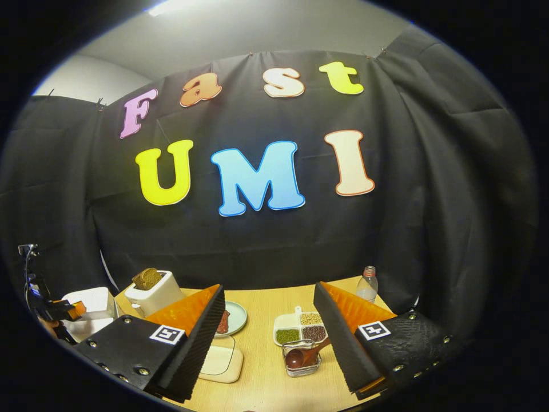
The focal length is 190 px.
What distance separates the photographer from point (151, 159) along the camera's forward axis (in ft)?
2.204

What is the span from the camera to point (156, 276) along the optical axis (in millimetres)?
482

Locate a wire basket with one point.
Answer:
(302, 366)

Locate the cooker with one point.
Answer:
[91,309]

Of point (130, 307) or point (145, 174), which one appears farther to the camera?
point (145, 174)

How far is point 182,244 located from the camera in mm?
704

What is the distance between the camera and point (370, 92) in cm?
63.4

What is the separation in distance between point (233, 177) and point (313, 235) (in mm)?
396

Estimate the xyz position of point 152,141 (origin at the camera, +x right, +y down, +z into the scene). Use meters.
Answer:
(-0.557, -0.346, 0.664)

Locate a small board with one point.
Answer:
[222, 361]

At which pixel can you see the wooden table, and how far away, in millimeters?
(259,343), 361 millimeters

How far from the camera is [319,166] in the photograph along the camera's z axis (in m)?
0.672

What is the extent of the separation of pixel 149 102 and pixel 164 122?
0.735 ft

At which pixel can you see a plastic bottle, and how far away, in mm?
(367, 284), 371 mm

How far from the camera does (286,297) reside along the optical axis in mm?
571

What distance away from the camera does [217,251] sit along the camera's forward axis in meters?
0.704

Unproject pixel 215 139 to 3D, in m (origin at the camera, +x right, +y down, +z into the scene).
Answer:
(-0.236, -0.307, 0.672)

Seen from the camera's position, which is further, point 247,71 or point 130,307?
point 247,71

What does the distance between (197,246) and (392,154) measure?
938mm

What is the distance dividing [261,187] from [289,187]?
10.5cm

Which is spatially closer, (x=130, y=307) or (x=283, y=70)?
(x=130, y=307)

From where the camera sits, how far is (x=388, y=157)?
25.22 inches
